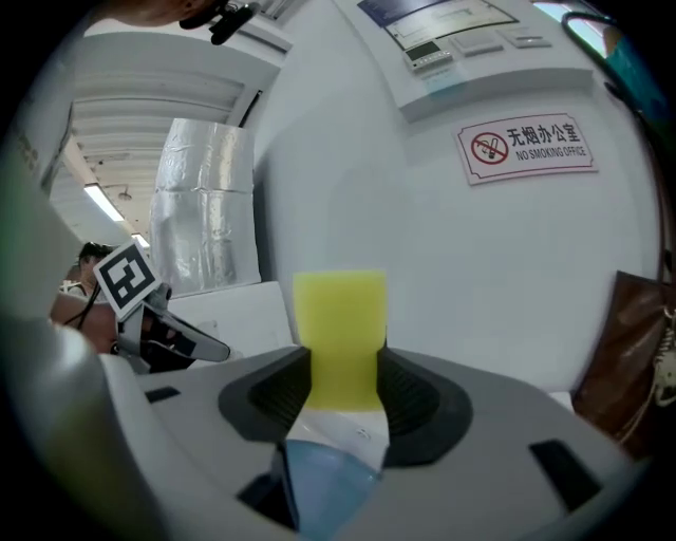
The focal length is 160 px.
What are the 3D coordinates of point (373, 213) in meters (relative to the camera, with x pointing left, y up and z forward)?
(-0.067, 0.119, 0.331)

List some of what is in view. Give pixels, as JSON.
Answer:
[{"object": "plate", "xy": [326, 484]}]

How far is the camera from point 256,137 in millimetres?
749

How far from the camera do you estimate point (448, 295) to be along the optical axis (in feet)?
0.812

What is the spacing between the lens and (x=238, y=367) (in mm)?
64

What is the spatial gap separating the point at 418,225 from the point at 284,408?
31.0cm

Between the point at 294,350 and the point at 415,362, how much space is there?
7.6 centimetres

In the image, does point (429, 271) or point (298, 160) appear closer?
point (429, 271)

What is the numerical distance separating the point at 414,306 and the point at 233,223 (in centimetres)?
60.5

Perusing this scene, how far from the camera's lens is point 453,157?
21.4cm

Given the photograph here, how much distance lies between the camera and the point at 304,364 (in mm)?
95

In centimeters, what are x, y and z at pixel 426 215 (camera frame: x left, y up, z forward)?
(-15.2, 9.8, 26.2)

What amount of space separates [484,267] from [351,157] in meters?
0.373

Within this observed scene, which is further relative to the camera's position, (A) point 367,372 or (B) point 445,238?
(B) point 445,238

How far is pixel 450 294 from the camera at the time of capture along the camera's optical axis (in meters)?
0.245

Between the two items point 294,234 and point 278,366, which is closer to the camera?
point 278,366

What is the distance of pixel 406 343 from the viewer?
302 millimetres

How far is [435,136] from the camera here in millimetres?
225
